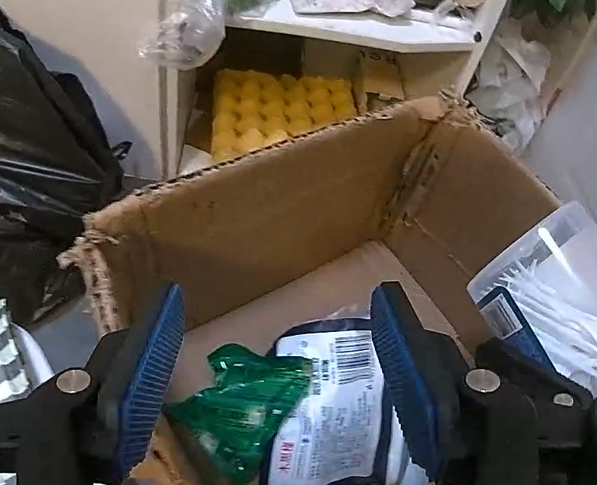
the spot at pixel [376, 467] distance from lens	22.2 centimeters.
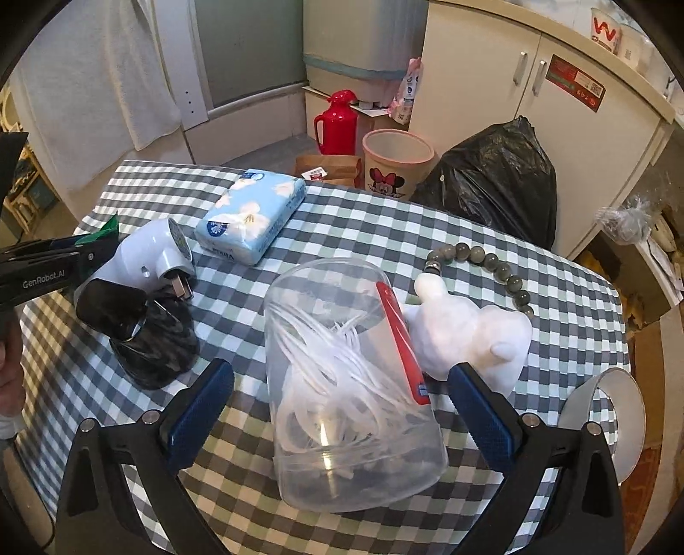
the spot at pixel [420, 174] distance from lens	74.5 centimeters.
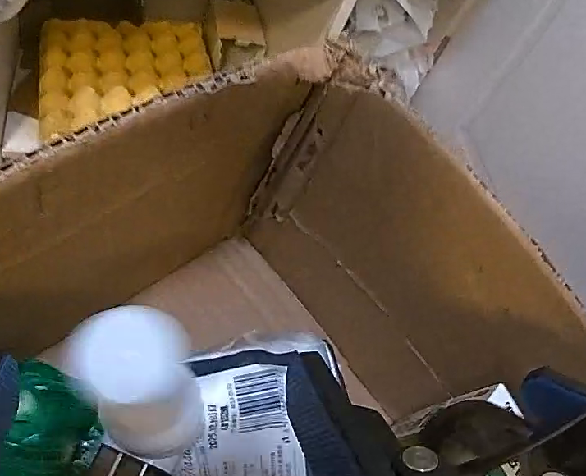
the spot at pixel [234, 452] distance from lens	21.5 centimeters.
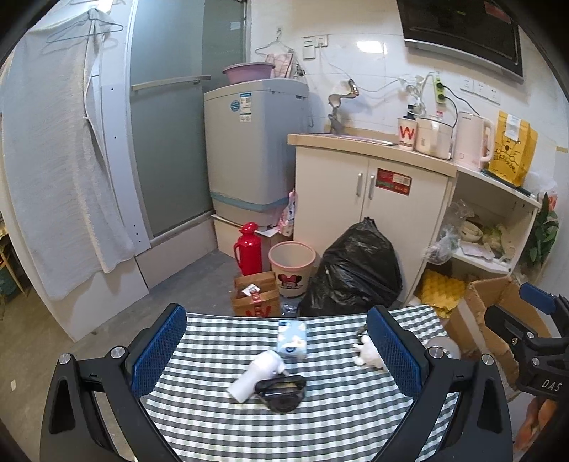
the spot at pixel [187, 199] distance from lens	125.8 centimeters.
